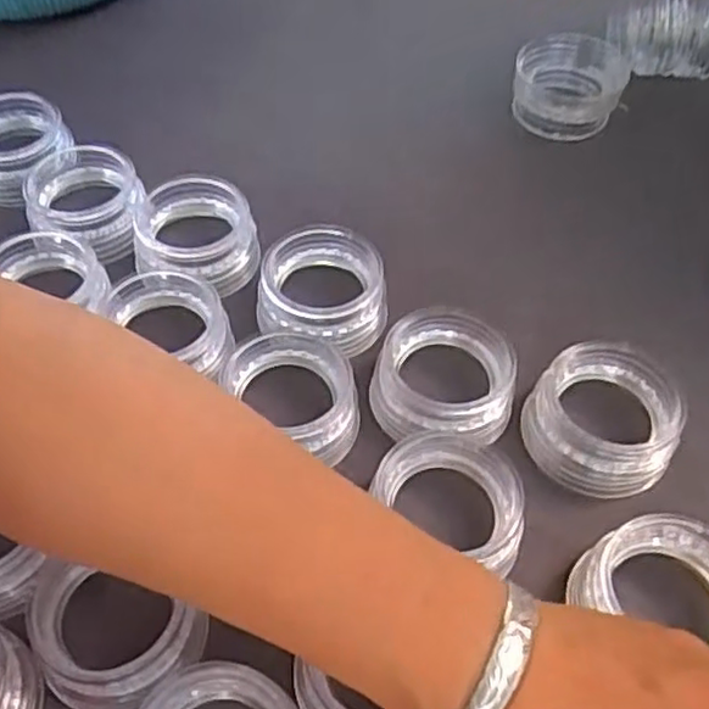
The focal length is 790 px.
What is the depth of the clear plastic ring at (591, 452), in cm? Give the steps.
Endpoints: (520, 421), (685, 421)
True size: about 7.5 cm
Size in pixels = 685 - 520 = 165 px
Depth = focal length * true size / size in pixels = 790 * 7.5 / 165 = 35.9 cm
